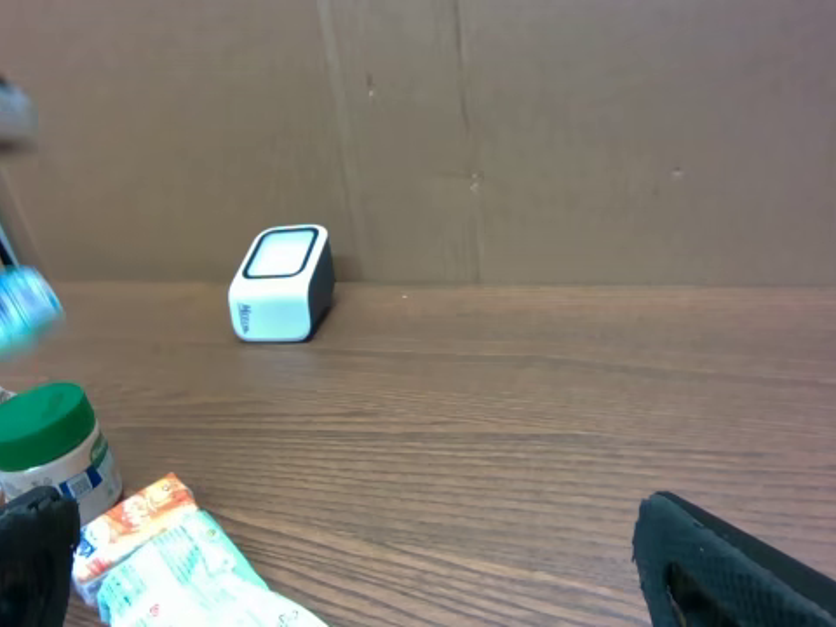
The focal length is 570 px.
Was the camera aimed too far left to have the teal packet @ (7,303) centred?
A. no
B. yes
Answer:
A. no
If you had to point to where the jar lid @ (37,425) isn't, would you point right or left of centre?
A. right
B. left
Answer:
A. right
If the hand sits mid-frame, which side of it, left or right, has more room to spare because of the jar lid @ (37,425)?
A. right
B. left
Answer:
A. right
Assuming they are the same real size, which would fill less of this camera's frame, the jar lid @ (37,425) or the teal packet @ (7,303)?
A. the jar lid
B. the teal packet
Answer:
A. the jar lid
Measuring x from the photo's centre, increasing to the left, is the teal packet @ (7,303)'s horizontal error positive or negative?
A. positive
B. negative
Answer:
A. positive
